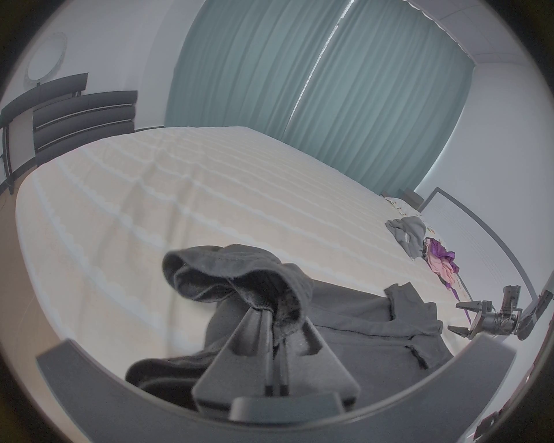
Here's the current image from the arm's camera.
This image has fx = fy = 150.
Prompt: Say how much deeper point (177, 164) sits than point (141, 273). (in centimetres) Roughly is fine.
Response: About 18 cm.

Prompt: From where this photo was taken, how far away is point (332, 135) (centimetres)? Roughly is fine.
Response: About 134 cm.

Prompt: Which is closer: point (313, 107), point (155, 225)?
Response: Point (155, 225).

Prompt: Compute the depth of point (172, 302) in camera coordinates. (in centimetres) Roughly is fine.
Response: About 12 cm.

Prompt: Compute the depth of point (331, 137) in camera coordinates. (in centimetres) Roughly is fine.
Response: About 135 cm.

